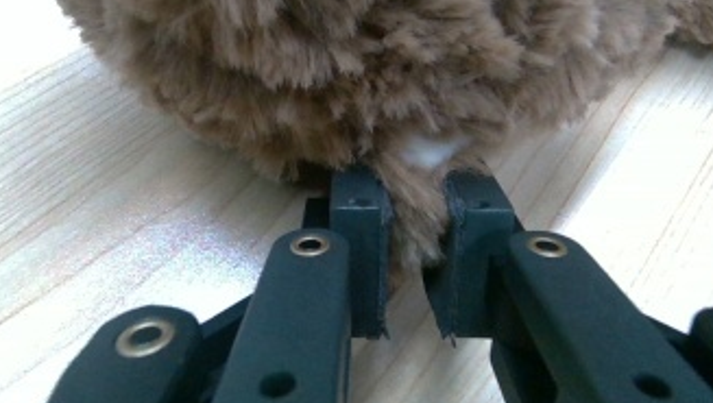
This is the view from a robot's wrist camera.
Question: From where this photo was taken, how far away is the surface at 703,203 (cm)?
Answer: 12.4 centimetres

Question: Estimate the distance that separates the surface at 94,327 and the surface at 5,297. I need it in cm.
Answer: 2.1 centimetres

Question: What distance separates the surface at 94,327 from the camera (cm)?
Answer: 10.1 centimetres

Question: I need to know which of the surface at 5,297 and the surface at 498,57 is farther from the camera.
Answer: the surface at 5,297

Question: What distance separates the surface at 400,380 from the camera (cm)?
Answer: 10.1 centimetres

Question: Tell me the distance from the camera to the surface at 86,166. I need it in cm.
Answer: 11.6 centimetres

